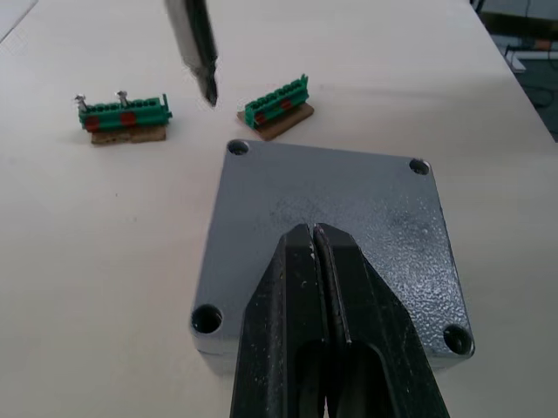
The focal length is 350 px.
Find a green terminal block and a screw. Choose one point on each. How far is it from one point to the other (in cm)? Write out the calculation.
Green terminal block: at (264, 109), depth ≈ 20.5 cm
Screw: at (80, 99), depth ≈ 18.6 cm
Difference in the image plane ≈ 10.0 cm
Depth difference = 20.5 - 18.6 = 1.9 cm
Distance = sqrt(difference in the image plane^2 + depth difference^2) = sqrt(10.0^2 + 1.9^2) = 10.2 cm
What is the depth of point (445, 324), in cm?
9.6
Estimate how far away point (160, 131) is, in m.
0.20
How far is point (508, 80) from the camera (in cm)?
27.9
